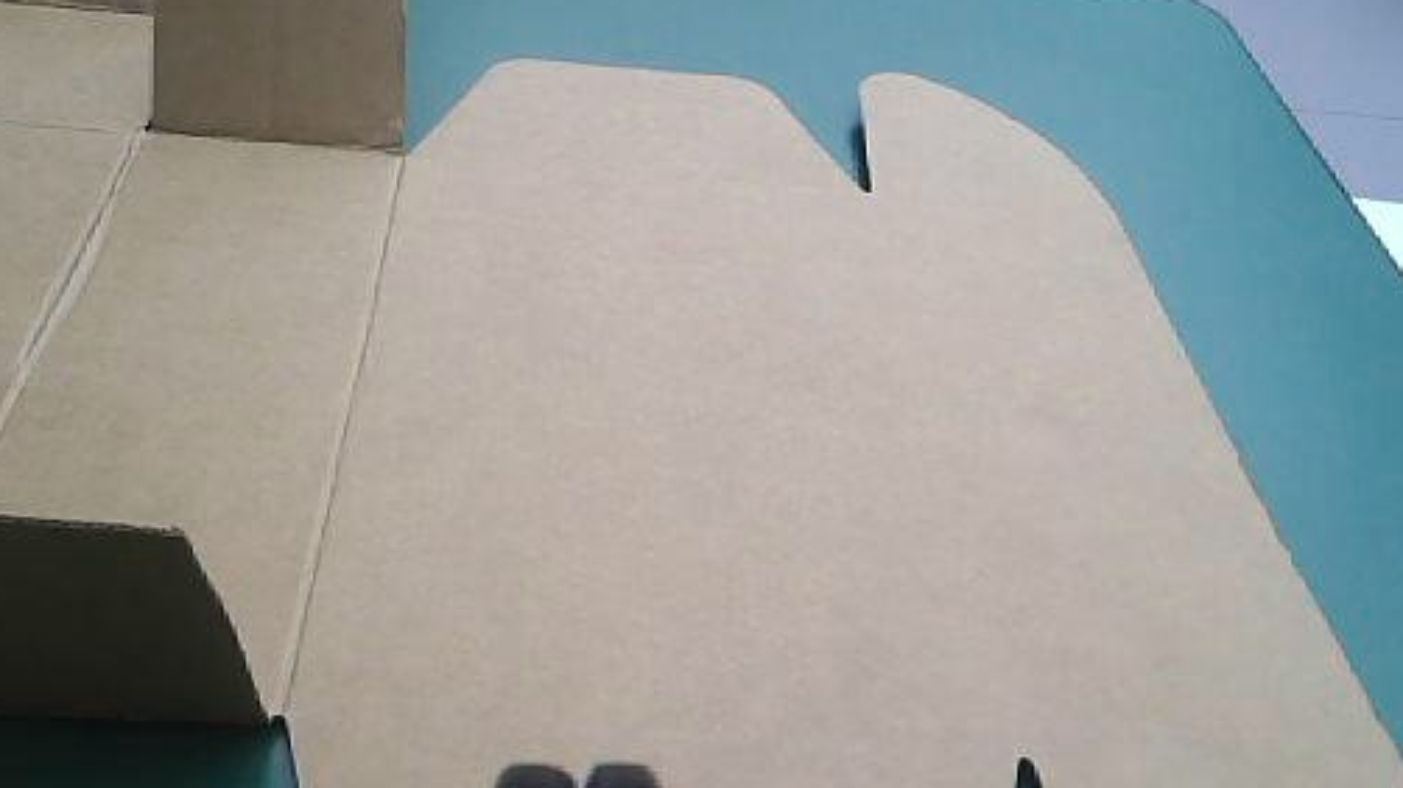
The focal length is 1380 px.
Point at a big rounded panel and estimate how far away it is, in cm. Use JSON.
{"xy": [845, 454], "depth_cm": 42.9}
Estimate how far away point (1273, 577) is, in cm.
40.8
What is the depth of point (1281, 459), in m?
0.449
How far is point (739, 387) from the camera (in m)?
0.447
